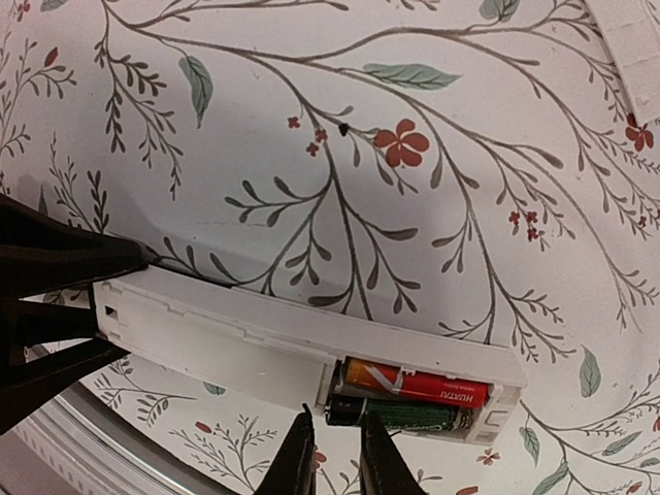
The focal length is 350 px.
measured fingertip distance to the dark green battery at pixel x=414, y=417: 2.3 cm
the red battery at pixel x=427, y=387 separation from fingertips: 2.9 cm
